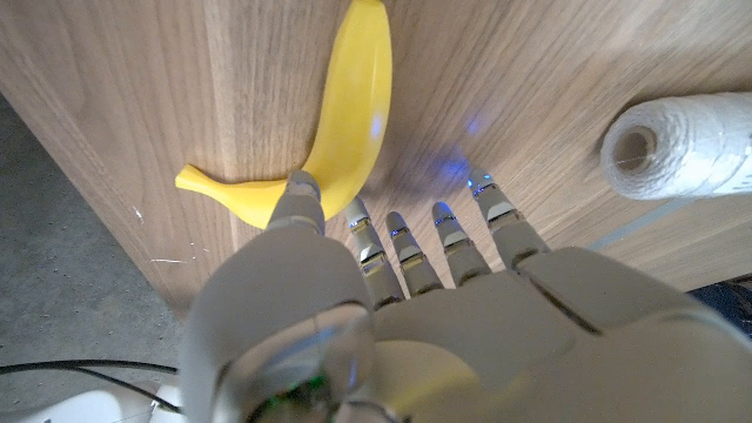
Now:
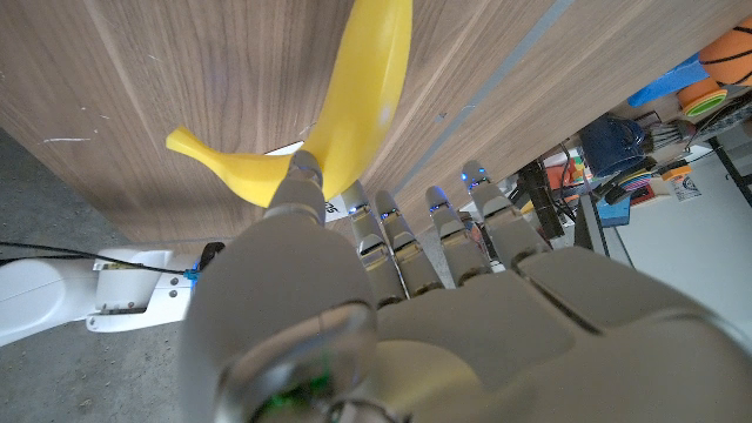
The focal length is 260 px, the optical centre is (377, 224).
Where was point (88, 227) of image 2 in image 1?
[152, 296]
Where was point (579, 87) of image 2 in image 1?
[686, 262]
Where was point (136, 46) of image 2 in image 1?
hidden
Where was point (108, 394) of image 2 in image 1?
out of view
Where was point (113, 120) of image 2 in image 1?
[211, 252]
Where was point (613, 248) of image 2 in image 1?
hidden
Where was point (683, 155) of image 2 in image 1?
out of view
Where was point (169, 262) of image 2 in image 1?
hidden
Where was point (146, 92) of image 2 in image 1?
[247, 237]
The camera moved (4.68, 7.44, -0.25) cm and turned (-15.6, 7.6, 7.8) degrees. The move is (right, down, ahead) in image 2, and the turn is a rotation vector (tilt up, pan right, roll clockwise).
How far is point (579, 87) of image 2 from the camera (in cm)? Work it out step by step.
Same point in image 1: (686, 262)
Lens distortion: small, but non-square pixels can throw off triangulation
Depth by eye ≈ 35.3 cm
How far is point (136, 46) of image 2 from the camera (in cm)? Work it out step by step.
Same point in image 1: hidden, so can't triangulate
Depth by eye ≈ 20.0 cm
